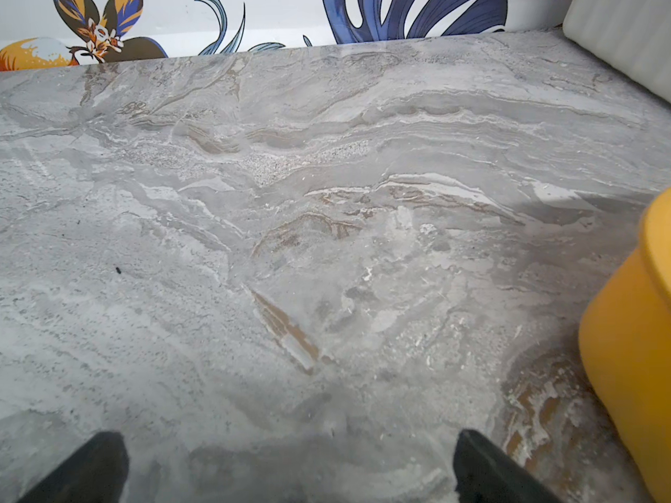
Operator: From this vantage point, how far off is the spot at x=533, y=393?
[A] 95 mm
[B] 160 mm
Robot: B
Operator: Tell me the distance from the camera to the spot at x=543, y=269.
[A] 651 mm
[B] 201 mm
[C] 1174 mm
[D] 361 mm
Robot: B
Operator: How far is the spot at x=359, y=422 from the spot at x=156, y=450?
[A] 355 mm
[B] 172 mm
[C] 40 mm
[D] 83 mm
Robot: D
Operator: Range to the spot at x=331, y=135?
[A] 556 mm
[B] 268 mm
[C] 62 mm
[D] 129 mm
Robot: B
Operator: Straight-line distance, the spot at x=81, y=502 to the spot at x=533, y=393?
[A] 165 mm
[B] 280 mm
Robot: A
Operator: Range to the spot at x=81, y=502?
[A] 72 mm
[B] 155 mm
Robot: A
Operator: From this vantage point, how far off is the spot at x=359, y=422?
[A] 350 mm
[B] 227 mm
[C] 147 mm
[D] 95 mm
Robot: C
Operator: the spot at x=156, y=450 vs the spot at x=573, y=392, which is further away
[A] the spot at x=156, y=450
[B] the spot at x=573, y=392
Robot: B
